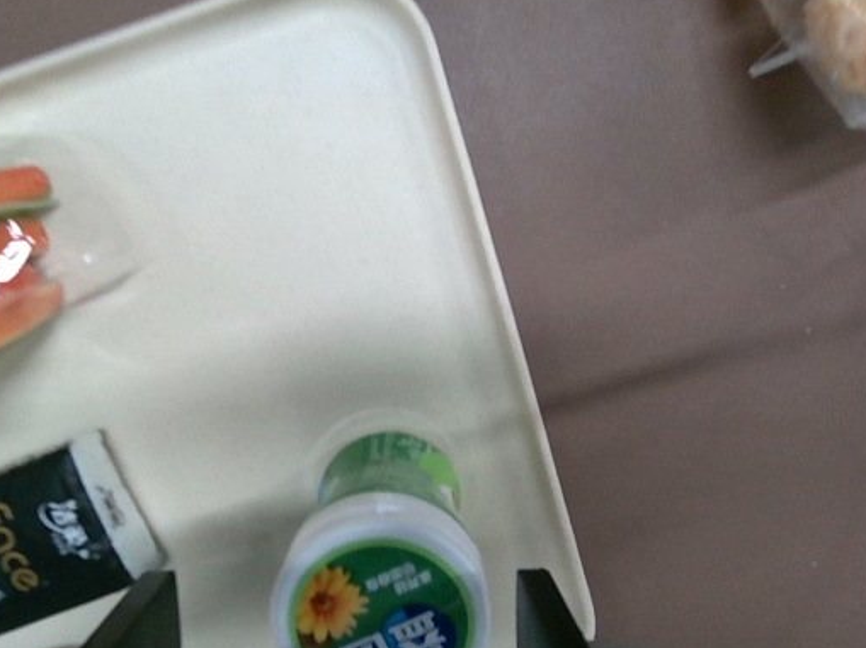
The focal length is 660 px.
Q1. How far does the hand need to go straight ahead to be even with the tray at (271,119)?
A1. Roughly 8.0 centimetres.

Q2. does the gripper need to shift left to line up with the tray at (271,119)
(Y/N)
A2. Y

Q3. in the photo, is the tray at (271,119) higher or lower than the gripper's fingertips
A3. Higher.

